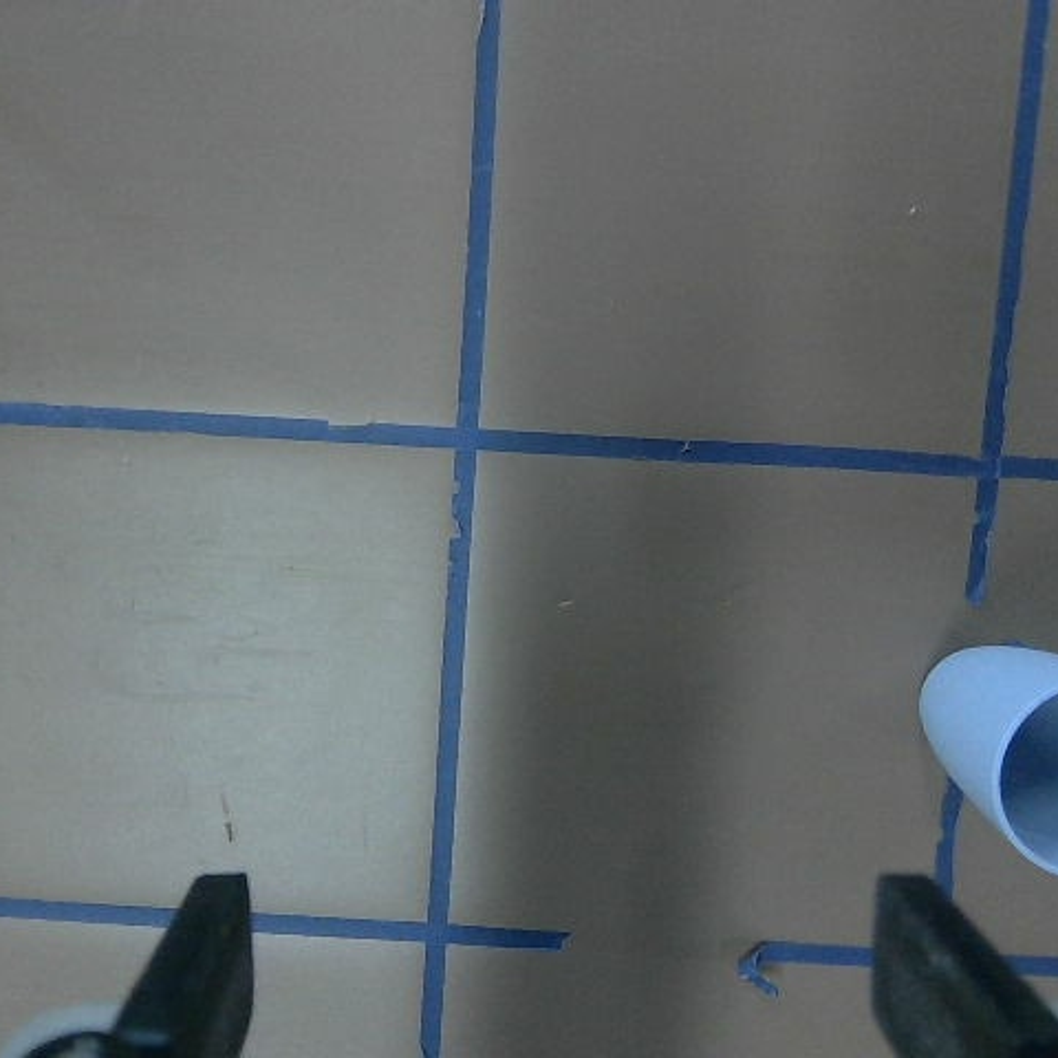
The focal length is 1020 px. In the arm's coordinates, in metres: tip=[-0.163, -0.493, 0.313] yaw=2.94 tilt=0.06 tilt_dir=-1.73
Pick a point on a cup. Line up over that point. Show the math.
Cup: at (1054, 743)
Where the gripper would land: (509, 621)
Offset right in the image: about 0.243 m
Offset up in the image: about -0.057 m
Image right, in the arm's axes = (cos(yaw), sin(yaw)) = (cos(2.94), sin(2.94)) = (-0.980, 0.200)
Image up, in the arm's axes = (-sin(yaw), cos(yaw)) = (-0.200, -0.980)
Move = offset right * image right + offset up * image up = 0.243 * (-0.980, 0.200) + (-0.057) * (-0.200, -0.980) = (-0.227, 0.104) m
Goal = tip + move = (-0.163, -0.493) + (-0.227, 0.104) = (-0.390, -0.389) m
Distance to move = sqrt((-0.227)^2 + 0.104^2) = 0.250 m
Lined up to begin with (within 0.02 m)? 0.250 >= 0.02, so no
